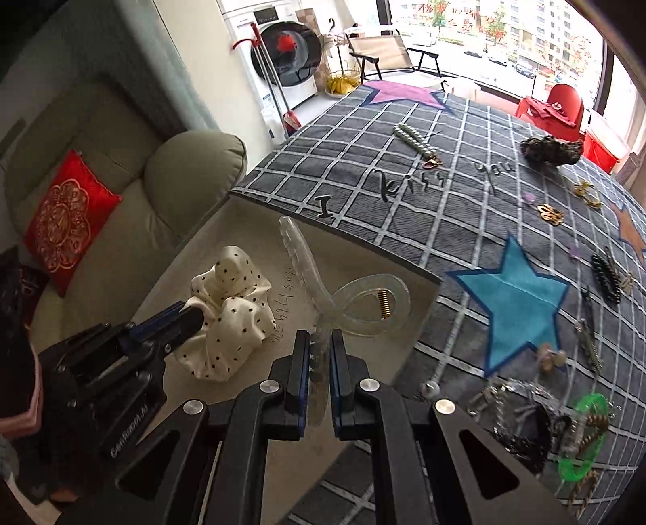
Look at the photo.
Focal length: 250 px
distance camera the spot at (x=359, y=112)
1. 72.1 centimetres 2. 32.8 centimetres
2
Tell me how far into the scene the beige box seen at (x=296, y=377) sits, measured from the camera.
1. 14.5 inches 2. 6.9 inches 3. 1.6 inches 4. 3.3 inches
4
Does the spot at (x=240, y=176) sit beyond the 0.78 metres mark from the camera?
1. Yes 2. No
2
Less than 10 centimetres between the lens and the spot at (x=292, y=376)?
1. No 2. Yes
2
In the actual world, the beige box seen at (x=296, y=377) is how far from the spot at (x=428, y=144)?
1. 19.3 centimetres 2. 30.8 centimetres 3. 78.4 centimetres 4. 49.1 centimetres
2
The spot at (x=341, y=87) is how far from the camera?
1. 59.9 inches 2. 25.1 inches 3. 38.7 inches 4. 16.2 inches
1
